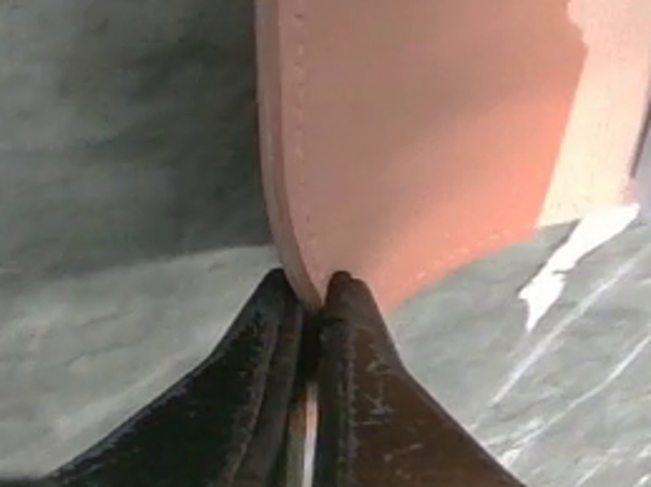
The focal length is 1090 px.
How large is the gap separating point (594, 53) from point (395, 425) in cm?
8.1

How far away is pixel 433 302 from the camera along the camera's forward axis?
18.8 cm

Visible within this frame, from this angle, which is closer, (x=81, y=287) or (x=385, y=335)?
(x=385, y=335)

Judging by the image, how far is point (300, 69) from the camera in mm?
127

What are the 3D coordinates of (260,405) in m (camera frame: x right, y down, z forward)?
(-0.006, 0.014, 0.097)

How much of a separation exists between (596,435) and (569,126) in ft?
0.359

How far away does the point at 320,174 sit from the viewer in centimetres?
14.0

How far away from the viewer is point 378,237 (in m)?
0.154

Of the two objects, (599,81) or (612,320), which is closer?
(599,81)

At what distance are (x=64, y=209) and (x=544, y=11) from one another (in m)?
0.068

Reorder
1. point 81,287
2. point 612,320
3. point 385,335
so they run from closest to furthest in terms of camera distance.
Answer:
1. point 385,335
2. point 81,287
3. point 612,320

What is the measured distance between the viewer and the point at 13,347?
0.154m

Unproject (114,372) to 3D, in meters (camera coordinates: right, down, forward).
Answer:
(-0.032, 0.019, 0.166)

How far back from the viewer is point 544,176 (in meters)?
0.167

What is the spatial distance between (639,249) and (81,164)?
0.112 metres

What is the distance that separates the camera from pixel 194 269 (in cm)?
15.8

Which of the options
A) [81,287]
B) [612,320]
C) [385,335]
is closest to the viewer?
[385,335]

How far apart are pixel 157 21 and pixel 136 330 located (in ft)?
0.173

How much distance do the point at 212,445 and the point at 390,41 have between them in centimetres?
6.2

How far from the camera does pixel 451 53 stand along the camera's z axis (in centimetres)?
13.8

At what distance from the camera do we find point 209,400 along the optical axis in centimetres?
9.9

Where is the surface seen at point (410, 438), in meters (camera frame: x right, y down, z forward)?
(0.007, 0.016, 0.090)

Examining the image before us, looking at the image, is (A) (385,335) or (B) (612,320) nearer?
(A) (385,335)
